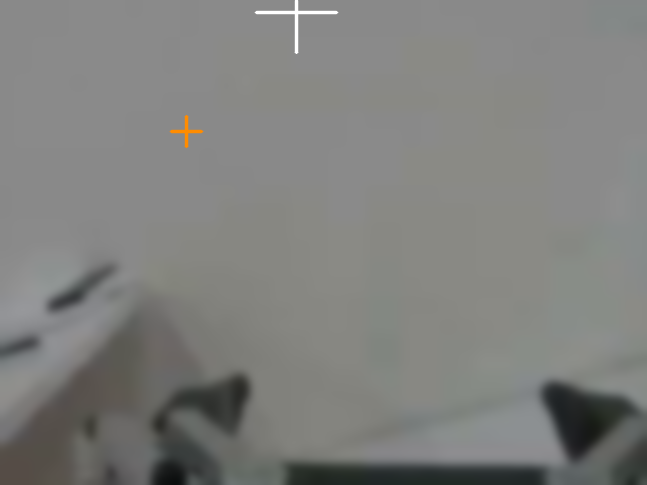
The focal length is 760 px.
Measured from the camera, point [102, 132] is 68cm away.
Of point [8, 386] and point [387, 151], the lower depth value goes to point [8, 386].
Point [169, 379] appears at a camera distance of 74cm.
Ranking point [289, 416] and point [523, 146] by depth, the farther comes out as point [289, 416].
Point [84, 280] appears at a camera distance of 70cm.
